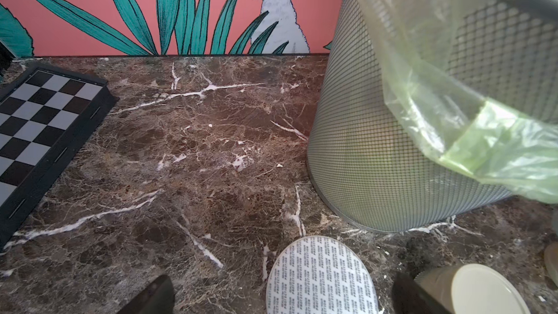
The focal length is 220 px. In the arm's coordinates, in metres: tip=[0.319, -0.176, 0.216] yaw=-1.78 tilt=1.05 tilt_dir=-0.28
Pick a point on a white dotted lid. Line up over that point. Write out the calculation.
White dotted lid: at (322, 301)
Where the gripper would land: (267, 297)
Error right in the picture ≈ 0.040 m
Error up in the picture ≈ -0.002 m
Picture right, in the arm's axes = (cos(yaw), sin(yaw)) = (cos(-1.78), sin(-1.78)) = (-0.208, -0.978)
Picture up, in the arm's axes = (-sin(yaw), cos(yaw)) = (0.978, -0.208)
Move = error right × picture right + error up × picture up = 0.040 × (-0.208, -0.978) + (-0.002) × (0.978, -0.208) = (-0.010, -0.039) m
Target = tip + move = (0.319, -0.176) + (-0.010, -0.039) = (0.309, -0.215) m
Length of the move = √((-0.010)² + (-0.039)²) = 0.040 m
Lined up before the move (within 0.02 m)? 0.040 ≥ 0.02, so no
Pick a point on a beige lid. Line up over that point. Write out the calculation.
Beige lid: at (489, 306)
Where the gripper would land: (267, 297)
Error right in the picture ≈ 0.218 m
Error up in the picture ≈ -0.004 m
Picture right, in the arm's axes = (cos(yaw), sin(yaw)) = (cos(-1.78), sin(-1.78)) = (-0.208, -0.978)
Picture up, in the arm's axes = (-sin(yaw), cos(yaw)) = (0.978, -0.208)
Move = error right × picture right + error up × picture up = 0.218 × (-0.208, -0.978) + (-0.004) × (0.978, -0.208) = (-0.049, -0.212) m
Target = tip + move = (0.319, -0.176) + (-0.049, -0.212) = (0.270, -0.388) m
Length of the move = √((-0.049)² + (-0.212)²) = 0.218 m
Lined up before the move (within 0.02 m)? 0.218 ≥ 0.02, so no
